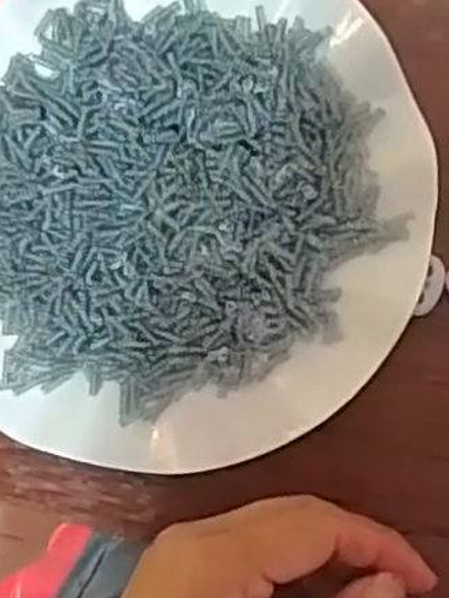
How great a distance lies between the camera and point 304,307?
320 mm

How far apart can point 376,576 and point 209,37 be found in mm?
197

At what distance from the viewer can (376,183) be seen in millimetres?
321

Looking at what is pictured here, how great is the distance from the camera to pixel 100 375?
326 millimetres

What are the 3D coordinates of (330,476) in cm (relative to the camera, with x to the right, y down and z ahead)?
(3.9, 6.6, 33.1)

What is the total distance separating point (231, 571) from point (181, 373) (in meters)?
0.090

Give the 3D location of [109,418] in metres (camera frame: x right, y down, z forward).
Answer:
(-0.042, 0.043, 0.321)

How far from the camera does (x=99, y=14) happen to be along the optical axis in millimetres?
341

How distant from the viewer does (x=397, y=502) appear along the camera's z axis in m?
0.331

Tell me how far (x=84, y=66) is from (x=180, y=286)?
0.089 m

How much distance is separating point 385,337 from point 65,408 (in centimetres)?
11.6

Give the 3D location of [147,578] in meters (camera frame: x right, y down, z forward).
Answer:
(-0.024, 0.085, 0.269)

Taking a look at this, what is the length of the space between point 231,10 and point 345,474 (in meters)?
0.174

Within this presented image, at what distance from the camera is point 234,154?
1.080 ft

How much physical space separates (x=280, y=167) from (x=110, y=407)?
4.16 inches

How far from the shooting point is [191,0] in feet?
1.120

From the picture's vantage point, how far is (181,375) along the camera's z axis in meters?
0.325

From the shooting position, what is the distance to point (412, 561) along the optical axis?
0.279m
